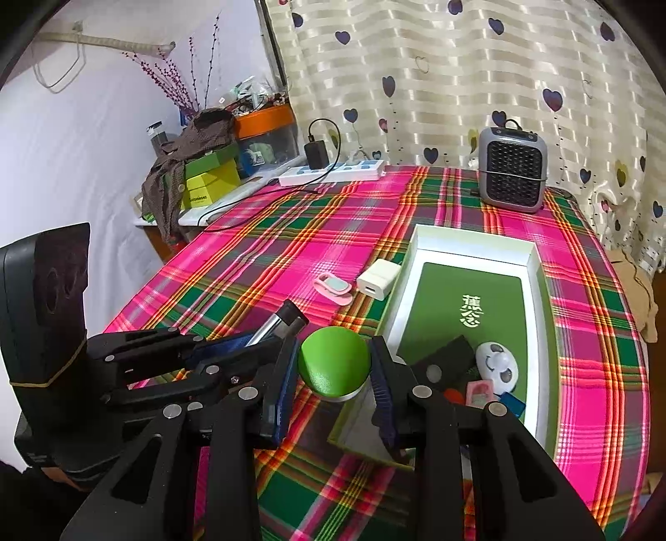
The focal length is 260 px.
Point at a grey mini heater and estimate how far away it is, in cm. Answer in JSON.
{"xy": [512, 156], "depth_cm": 27.9}
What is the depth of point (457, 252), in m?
0.273
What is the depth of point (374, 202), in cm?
42.7
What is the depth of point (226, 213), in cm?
55.4
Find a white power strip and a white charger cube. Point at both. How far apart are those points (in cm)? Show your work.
White power strip: at (369, 169), depth ≈ 50.3 cm
White charger cube: at (375, 282), depth ≈ 25.0 cm
Gap in the image plane ≈ 23.7 cm
Depth gap = 50.3 − 25.0 = 25.3 cm
Total distance = √(gap in the image plane² + depth gap²) = √(23.7² + 25.3²) = 34.7 cm
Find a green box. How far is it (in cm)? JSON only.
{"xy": [200, 166], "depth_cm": 59.5}
